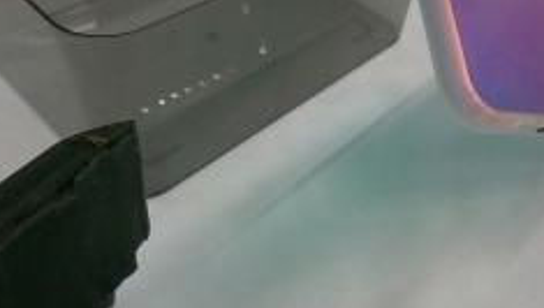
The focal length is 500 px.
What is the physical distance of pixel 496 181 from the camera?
0.883ft

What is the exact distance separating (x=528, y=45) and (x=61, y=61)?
0.541 ft

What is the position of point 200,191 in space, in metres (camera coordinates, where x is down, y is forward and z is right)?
(0.018, 0.259, -0.034)

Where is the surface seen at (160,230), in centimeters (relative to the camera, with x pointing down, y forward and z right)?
(3.5, 24.5, -5.0)

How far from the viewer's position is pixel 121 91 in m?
0.201

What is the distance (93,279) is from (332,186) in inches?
7.61

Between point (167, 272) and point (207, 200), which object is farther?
point (207, 200)

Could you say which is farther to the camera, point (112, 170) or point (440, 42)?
point (440, 42)

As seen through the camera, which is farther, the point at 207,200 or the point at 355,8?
the point at 355,8

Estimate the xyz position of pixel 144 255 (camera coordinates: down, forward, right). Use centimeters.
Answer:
(4.5, 23.6, -5.5)

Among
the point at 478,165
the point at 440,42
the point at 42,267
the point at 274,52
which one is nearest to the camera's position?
the point at 42,267

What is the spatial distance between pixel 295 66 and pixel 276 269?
107 mm

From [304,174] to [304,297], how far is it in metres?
0.068

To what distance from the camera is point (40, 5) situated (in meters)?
0.351

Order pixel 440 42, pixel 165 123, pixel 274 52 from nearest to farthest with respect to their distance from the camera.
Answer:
pixel 440 42 → pixel 165 123 → pixel 274 52

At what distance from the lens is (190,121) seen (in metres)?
0.237

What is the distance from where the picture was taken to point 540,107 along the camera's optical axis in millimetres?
140

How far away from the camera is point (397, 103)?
0.306 m

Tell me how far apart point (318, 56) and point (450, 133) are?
92 millimetres

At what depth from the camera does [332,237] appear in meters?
0.244

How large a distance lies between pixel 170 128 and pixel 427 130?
151 millimetres

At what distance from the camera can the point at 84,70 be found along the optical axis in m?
0.192

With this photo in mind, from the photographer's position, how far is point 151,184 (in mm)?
247
